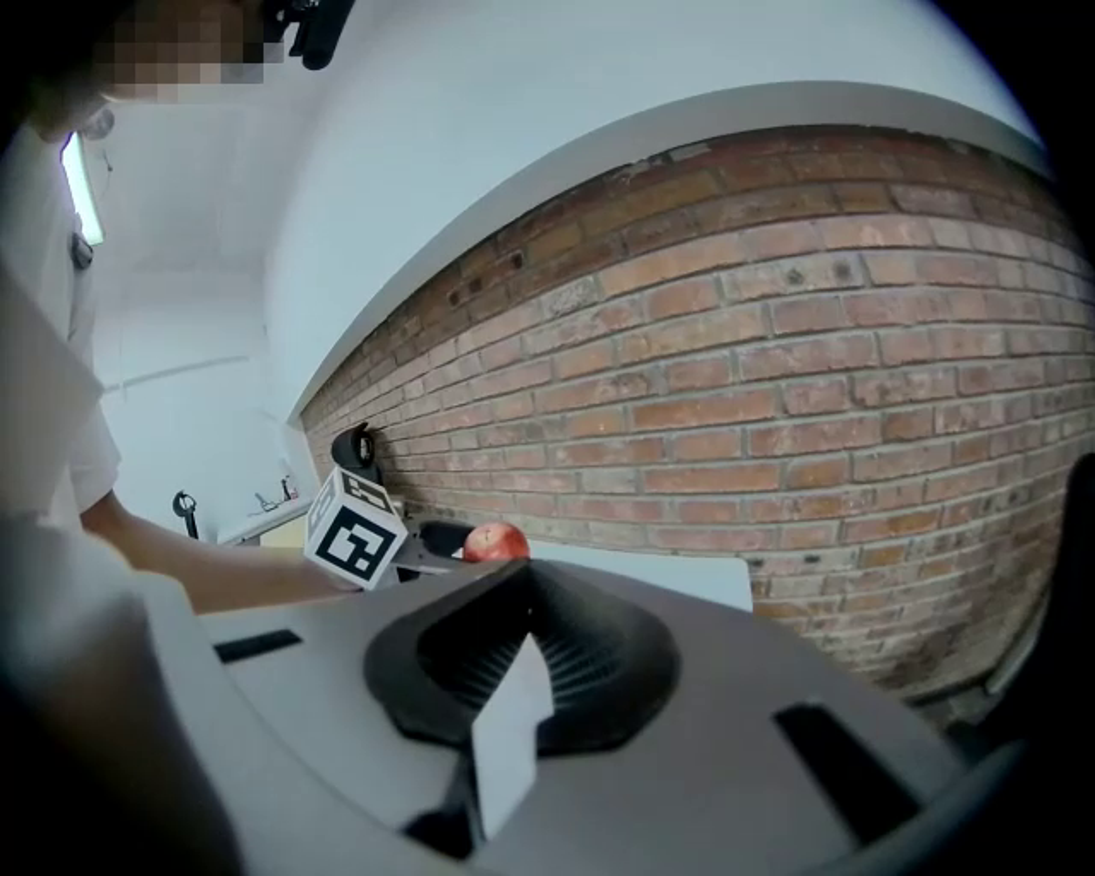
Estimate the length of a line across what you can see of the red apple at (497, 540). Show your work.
Actual size ~ 7.1 cm
Edges: (465, 544), (526, 538)
Size in pixels = sqrt((526 - 465)**2 + (544 - 538)**2) = 61 px
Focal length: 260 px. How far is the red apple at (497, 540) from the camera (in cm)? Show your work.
Distance = focal length * actual size / size in pixels = 260 * 7.1 / 61 = 30.3 cm
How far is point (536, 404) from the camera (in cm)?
51.9
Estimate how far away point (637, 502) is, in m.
0.459
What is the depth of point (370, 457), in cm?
88.8
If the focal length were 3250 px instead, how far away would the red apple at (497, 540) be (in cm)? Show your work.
Distance = focal length * actual size / size in pixels = 3250 * 7.1 / 61 = 378.3 cm
